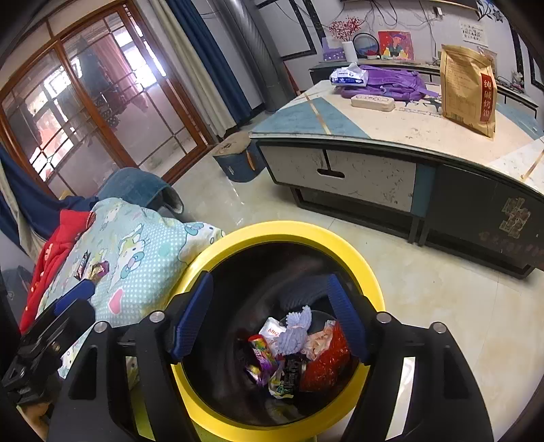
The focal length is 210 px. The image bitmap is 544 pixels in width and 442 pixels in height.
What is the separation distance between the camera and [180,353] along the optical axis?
0.065m

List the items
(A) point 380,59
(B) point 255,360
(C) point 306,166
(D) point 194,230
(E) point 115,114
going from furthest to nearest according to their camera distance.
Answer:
(E) point 115,114
(A) point 380,59
(C) point 306,166
(B) point 255,360
(D) point 194,230

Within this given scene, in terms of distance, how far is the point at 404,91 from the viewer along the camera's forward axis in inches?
21.20

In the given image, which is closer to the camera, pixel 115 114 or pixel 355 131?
pixel 355 131

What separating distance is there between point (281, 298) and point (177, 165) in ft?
6.545

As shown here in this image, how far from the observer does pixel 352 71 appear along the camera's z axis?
64.6 centimetres

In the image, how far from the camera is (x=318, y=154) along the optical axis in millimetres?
641

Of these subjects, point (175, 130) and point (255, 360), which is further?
point (175, 130)

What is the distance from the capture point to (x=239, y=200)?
1.267 metres

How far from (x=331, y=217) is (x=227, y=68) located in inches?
72.60

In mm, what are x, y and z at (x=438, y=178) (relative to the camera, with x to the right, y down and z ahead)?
(430, -115, 398)

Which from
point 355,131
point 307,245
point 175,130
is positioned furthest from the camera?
point 175,130

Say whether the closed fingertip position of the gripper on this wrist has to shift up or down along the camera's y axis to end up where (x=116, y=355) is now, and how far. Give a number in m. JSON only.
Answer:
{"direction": "down", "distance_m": 0.017}

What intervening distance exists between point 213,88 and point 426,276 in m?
2.132

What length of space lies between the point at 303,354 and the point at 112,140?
2045 mm

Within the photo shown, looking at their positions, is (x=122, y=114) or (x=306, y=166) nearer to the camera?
(x=306, y=166)

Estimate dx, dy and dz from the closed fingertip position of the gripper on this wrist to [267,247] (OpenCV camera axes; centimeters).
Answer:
(-0.6, -0.4, 15.8)

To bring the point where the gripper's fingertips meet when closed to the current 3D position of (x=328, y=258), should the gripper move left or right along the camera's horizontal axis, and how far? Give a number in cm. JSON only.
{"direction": "right", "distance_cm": 6.8}

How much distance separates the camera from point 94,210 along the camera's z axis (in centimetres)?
52.8

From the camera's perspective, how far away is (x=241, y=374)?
12.16 inches

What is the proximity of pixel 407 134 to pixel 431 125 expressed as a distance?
0.107 metres

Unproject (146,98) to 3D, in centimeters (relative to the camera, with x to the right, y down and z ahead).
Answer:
(-121.1, -122.5, 150.6)

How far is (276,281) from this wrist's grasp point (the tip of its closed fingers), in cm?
22.1

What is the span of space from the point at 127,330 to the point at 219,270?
0.232 meters

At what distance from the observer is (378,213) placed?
2.417 feet

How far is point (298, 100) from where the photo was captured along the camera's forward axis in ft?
2.839

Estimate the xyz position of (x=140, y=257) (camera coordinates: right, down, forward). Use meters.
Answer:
(-0.181, 0.048, 0.249)
